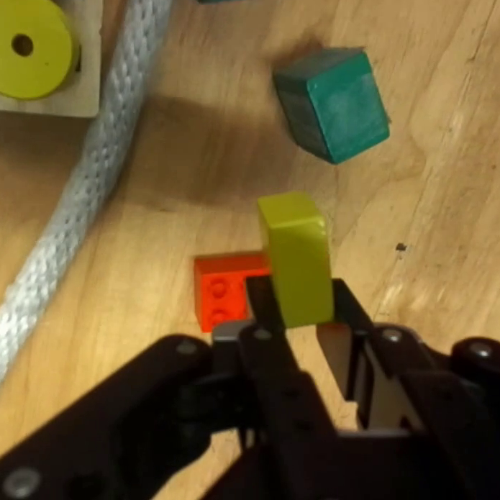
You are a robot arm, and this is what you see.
Q1. I'd like the distance from the camera to the taller green block @ (x=326, y=85). I need it in inches. Answer in JSON.
A1. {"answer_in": 8.0}

Q2. How wide is the flatter yellow block @ (x=294, y=232) from the gripper's point of view? I need it in inches. Answer in JSON.
A2. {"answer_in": 0.7}

Q3. I'd like to know the distance between the flatter yellow block @ (x=294, y=232) and the taller green block @ (x=326, y=85). I need it in inches. Answer in JSON.
A3. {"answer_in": 3.3}

Q4. From the camera, how far is the flatter yellow block @ (x=294, y=232)? I need it in inches. Answer in JSON.
A4. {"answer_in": 5.8}

